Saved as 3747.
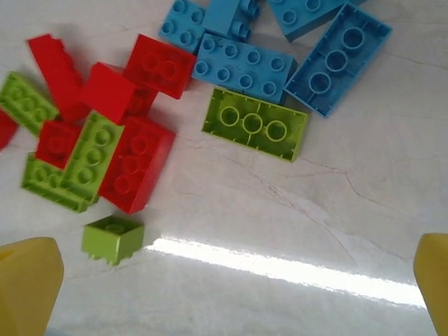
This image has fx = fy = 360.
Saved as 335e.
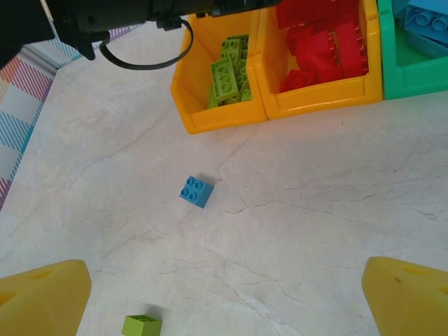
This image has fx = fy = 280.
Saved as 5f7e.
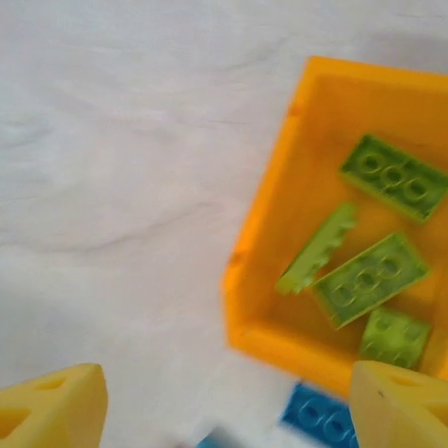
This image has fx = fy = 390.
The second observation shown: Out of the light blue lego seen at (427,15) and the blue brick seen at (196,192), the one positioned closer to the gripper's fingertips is the blue brick.
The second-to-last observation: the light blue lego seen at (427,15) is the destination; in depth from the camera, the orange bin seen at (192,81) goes closer
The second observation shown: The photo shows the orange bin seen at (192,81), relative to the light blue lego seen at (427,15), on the left.
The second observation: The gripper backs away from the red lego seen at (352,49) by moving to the left.
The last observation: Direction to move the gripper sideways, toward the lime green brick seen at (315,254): right.
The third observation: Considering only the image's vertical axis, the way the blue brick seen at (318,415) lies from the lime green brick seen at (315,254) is down.
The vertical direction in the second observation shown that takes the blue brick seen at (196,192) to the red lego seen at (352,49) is up.
